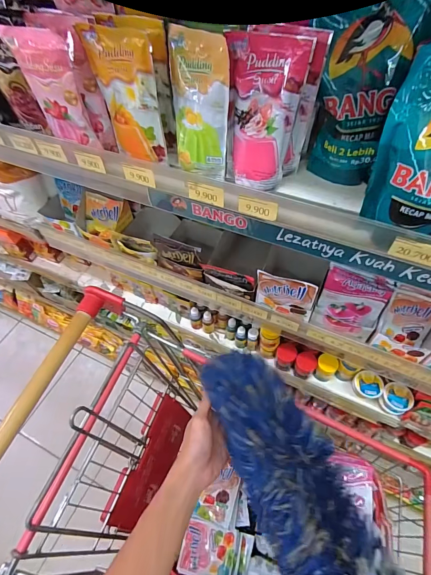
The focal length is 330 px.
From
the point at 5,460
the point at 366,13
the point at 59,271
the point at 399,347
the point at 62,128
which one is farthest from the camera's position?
the point at 5,460

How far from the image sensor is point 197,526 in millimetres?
609

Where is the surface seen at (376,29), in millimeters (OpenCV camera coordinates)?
(167, -268, 340)

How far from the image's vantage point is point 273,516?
389 mm

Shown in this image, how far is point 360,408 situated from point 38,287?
1.10 metres

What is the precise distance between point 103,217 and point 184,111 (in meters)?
0.36

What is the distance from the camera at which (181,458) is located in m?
0.44

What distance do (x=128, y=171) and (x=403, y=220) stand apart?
0.35 m

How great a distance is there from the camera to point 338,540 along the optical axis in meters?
0.38

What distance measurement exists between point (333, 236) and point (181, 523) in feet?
1.30

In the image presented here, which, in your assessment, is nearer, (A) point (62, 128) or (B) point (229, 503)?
(A) point (62, 128)

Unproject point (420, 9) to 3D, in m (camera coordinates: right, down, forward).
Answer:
(0.201, -0.273, 0.322)

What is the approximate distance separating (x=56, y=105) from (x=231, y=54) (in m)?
0.24

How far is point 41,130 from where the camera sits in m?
0.53

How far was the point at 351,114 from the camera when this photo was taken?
37.7cm

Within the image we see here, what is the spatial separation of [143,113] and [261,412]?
1.372 ft

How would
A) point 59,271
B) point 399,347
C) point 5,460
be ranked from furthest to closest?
point 5,460 → point 59,271 → point 399,347

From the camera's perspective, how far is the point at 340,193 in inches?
17.35

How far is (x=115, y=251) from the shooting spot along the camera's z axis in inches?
27.44

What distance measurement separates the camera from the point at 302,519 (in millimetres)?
376

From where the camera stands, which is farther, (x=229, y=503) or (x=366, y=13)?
(x=229, y=503)

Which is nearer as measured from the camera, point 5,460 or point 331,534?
point 331,534

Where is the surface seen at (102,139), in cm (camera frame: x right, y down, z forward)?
(-17.2, -22.4, 49.8)
